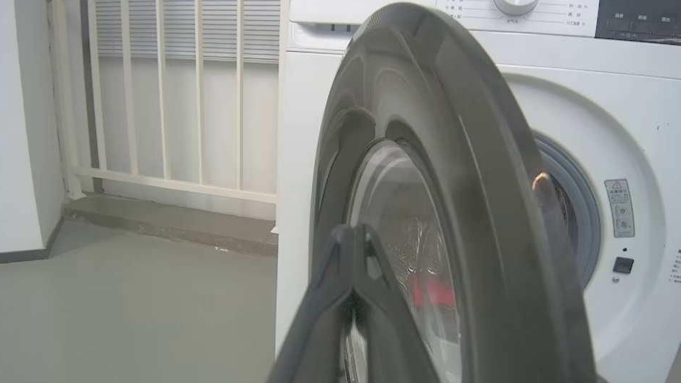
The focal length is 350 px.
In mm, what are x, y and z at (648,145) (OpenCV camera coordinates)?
(377, -56, 403)

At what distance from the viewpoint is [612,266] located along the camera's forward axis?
0.462 m

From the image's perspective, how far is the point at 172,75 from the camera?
1.482 meters

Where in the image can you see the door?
[468,214]

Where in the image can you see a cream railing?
(180,91)

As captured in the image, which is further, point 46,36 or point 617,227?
point 46,36

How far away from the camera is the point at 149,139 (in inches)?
62.87

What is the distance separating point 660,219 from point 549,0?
31.1 centimetres

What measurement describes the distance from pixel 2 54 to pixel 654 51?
1.717 metres

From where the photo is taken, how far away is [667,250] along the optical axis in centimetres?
42.4

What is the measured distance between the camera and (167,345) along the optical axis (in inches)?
35.13

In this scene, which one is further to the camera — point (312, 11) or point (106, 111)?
point (106, 111)

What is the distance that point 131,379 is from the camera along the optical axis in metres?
0.783

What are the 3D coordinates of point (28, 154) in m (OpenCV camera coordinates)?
(-1.119, -0.134, 1.256)

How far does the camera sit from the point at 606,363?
47.3 centimetres

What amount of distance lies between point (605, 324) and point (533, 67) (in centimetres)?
37.3

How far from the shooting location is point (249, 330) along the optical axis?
0.974 metres

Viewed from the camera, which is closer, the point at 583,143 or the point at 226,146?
the point at 583,143

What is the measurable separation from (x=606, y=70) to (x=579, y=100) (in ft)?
0.149
